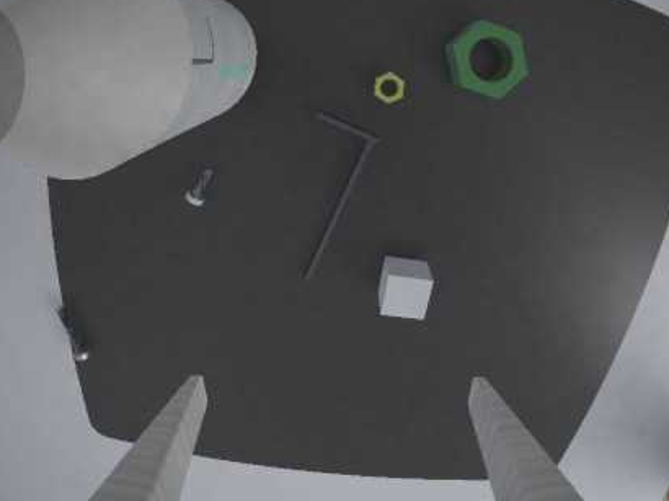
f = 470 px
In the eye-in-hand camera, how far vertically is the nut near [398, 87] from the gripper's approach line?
5.6 cm up
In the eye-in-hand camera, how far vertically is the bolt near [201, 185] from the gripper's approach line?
1.0 cm up
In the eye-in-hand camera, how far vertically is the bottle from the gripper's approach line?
7.2 cm up
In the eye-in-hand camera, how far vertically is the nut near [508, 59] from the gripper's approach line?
7.3 cm up
